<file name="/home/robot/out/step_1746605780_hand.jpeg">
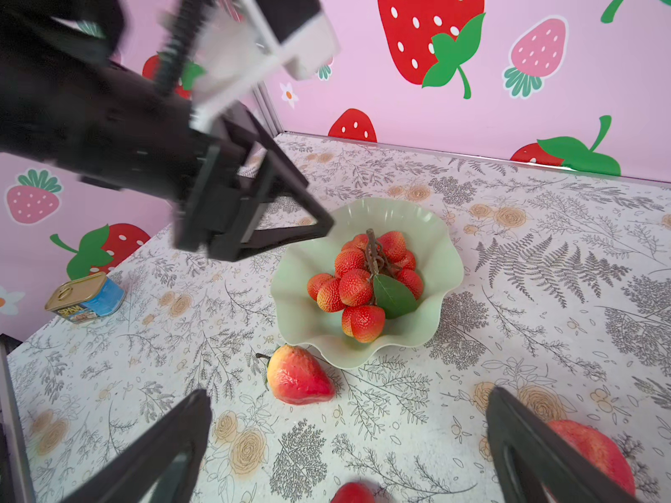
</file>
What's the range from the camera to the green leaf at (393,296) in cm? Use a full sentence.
The camera sees the green leaf at (393,296) at a depth of 29.8cm.
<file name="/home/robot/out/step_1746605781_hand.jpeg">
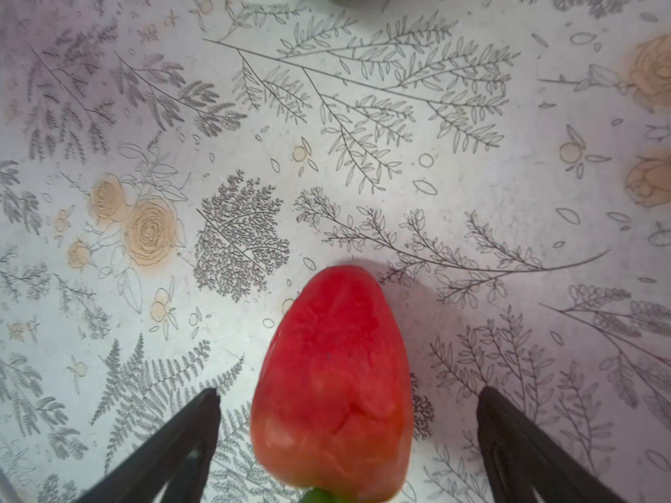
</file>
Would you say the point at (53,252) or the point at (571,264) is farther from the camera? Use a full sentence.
Of the point at (53,252) and the point at (571,264), the more distant from the viewpoint is the point at (53,252).
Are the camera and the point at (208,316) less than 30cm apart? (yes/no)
Yes
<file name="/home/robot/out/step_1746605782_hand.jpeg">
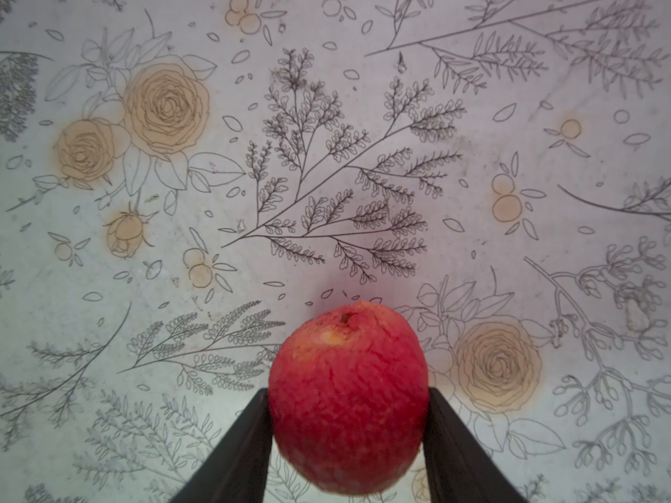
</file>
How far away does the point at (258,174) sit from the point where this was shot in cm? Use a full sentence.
Looking through the camera, the point at (258,174) is about 12.7cm away.
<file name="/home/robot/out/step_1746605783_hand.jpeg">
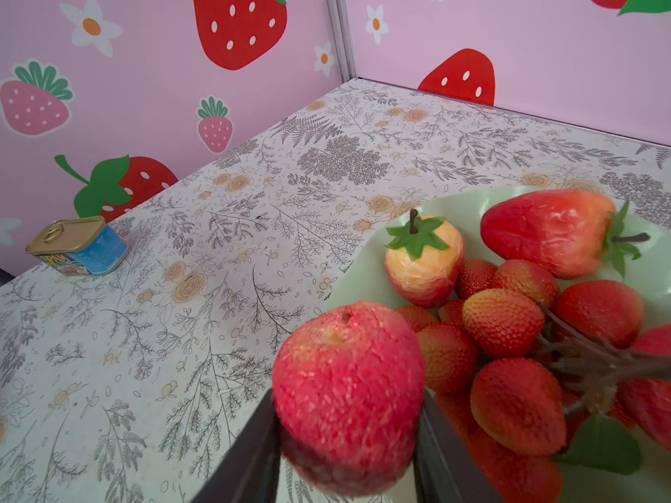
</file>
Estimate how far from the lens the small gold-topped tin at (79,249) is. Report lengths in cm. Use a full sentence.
The distance from the camera to the small gold-topped tin at (79,249) is 35.6cm.
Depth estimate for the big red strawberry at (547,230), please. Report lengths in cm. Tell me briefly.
The big red strawberry at (547,230) sits 17.4cm from the camera.
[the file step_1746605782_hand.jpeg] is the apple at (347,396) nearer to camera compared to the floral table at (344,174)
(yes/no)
Yes
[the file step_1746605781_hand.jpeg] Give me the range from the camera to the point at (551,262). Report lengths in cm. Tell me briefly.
Measured from the camera, the point at (551,262) is 10.7cm away.
